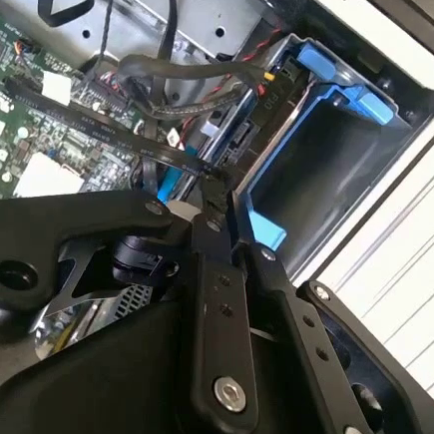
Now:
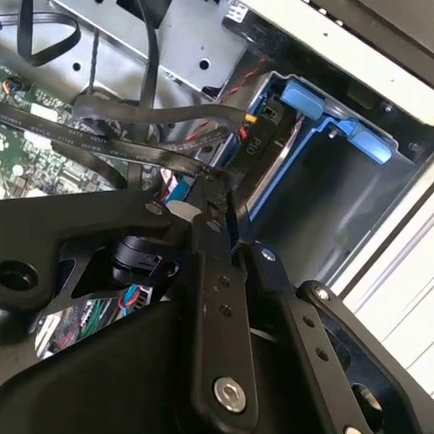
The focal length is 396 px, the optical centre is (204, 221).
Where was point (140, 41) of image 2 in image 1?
[160, 6]
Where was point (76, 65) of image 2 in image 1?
[86, 32]
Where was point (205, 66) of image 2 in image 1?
[220, 33]
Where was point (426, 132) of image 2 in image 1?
[425, 95]
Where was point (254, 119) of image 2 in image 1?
[272, 77]
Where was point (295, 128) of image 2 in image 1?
[307, 90]
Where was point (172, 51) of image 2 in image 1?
[190, 17]
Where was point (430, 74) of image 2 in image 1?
[432, 41]
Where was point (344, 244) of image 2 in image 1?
[343, 204]
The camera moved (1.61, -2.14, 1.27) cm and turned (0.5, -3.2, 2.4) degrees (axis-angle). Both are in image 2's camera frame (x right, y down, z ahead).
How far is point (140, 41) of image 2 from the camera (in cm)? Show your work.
In image 1: (160, 6)
Lens distortion: small
With the camera's turn undone = (160, 6) rotated by (-0.5, 3.2, -2.4) degrees = (174, 13)
Parallax in x = 174 - 140 = 34 px
Pixels from centre = 174 - 204 = -30 px
Depth = (focal length × move right - pixels from centre × move ahead) / parallax = (396 × 1.61 - (-30) × 1.27) / 34 = (637.56 - (-38.1)) / 34 = 675.66 / 34 = 19.9 cm
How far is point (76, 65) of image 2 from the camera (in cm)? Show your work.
In image 1: (86, 32)
Lens distortion: small
With the camera's turn undone = (86, 32) rotated by (-0.5, 3.2, -2.4) degrees = (103, 44)
Parallax in x = 103 - 76 = 27 px
Pixels from centre = 103 - 204 = -101 px
Depth = (focal length × move right - pixels from centre × move ahead) / parallax = (396 × 1.61 - (-101) × 1.27) / 27 = (637.56 - (-128.27)) / 27 = 765.83 / 27 = 28.4 cm
